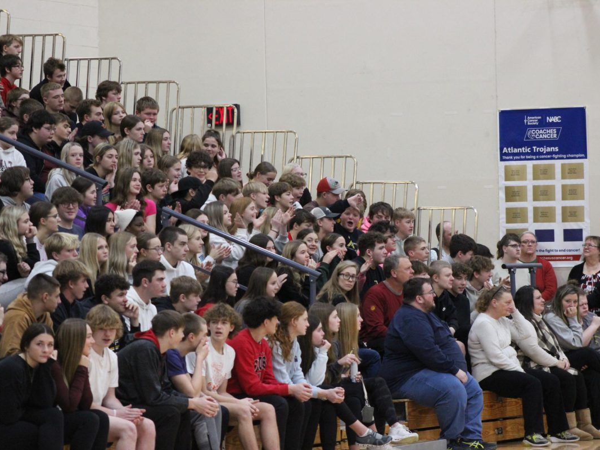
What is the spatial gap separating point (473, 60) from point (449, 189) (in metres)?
1.59

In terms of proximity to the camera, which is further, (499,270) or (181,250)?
(499,270)

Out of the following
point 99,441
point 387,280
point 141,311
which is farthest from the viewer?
point 387,280

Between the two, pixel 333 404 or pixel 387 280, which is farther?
pixel 387 280

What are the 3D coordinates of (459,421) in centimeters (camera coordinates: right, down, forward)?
(120, 147, 1594)

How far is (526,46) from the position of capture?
2541cm

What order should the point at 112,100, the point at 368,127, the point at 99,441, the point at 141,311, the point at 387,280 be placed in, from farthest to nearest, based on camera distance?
the point at 368,127
the point at 112,100
the point at 387,280
the point at 141,311
the point at 99,441

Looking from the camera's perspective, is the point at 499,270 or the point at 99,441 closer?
the point at 99,441

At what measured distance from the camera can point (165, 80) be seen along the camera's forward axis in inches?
1093

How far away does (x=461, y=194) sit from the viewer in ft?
84.2

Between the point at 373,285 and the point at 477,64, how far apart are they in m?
8.05

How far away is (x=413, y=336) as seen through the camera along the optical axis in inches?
633

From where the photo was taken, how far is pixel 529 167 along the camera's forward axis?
25331 millimetres

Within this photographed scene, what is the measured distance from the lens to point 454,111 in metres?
25.8

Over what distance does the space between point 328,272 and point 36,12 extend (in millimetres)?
9906

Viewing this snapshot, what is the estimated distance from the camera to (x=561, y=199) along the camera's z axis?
25143mm

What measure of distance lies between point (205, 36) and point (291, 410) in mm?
14277

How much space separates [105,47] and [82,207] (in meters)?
12.7

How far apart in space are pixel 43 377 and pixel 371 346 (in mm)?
6782

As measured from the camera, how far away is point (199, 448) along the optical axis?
507 inches

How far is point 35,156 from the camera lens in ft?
58.0

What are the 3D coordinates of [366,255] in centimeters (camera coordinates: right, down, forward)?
(58, 26, 1833)

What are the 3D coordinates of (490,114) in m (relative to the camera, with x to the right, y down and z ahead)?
(2.29, -1.33, 25.56)
